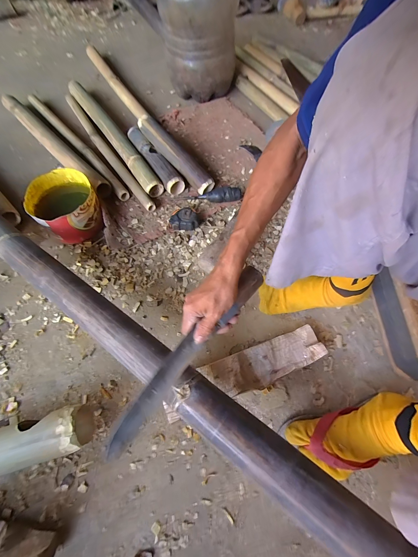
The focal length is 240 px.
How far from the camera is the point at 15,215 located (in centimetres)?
60.2

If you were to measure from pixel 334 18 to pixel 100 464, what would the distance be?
67.79 inches

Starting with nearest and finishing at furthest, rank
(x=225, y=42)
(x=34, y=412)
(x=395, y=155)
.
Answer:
(x=395, y=155)
(x=34, y=412)
(x=225, y=42)

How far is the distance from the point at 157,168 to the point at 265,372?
56.1cm

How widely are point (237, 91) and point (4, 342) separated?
1005mm

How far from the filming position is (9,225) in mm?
515

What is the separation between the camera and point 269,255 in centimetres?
57.5

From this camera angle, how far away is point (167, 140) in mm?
638

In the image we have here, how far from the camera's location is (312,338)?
1.505ft

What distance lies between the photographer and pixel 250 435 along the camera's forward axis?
302 millimetres

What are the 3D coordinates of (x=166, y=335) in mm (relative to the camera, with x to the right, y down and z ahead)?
(-88, 118, 494)

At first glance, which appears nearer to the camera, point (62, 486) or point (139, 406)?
point (139, 406)

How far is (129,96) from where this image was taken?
32.54 inches

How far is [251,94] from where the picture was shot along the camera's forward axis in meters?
0.819

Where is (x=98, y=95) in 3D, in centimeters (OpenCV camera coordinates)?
(-42.2, -69.9, 90.2)

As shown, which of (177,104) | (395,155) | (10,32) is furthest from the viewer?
(10,32)

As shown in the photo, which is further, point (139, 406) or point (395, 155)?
point (139, 406)

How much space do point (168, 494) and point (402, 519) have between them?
326 mm

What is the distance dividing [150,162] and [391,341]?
0.704m

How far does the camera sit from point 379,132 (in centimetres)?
14.5

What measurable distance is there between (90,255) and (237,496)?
56.7 centimetres

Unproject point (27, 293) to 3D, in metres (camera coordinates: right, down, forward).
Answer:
(-0.411, 0.034, 0.535)

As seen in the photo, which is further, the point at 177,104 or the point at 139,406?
the point at 177,104
